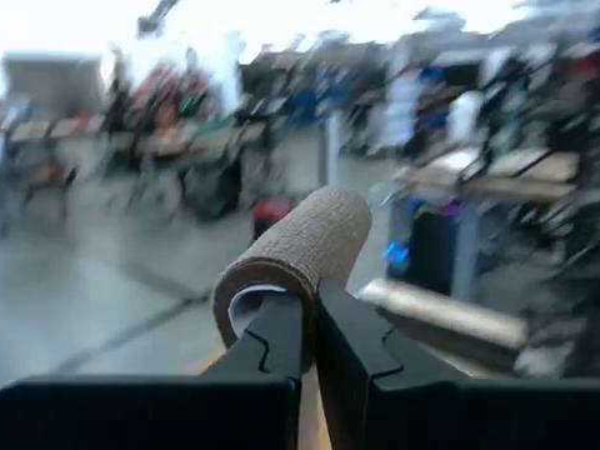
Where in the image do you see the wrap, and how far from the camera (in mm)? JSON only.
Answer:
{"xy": [293, 255], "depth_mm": 100}

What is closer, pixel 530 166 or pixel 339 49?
pixel 530 166

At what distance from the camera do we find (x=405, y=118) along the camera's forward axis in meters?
3.771

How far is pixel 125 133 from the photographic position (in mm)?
3807

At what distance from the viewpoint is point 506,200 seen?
75.97 inches

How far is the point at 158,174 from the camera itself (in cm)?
379.0

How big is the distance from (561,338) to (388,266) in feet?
7.467

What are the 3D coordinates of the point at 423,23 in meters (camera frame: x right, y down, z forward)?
(1.226, -2.025, 4.153)

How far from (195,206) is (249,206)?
56.9 cm

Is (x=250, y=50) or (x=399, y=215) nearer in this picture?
(x=399, y=215)

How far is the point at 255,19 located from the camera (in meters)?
4.307

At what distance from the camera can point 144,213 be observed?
4380 millimetres

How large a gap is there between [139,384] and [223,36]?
15.733 feet

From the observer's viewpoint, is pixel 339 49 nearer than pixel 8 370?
No

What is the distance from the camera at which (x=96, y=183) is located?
14.828ft

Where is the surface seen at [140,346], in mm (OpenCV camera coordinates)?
(-892, 681, 2192)

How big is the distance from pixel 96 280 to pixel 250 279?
126.80 inches

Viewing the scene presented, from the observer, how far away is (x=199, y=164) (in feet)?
13.129
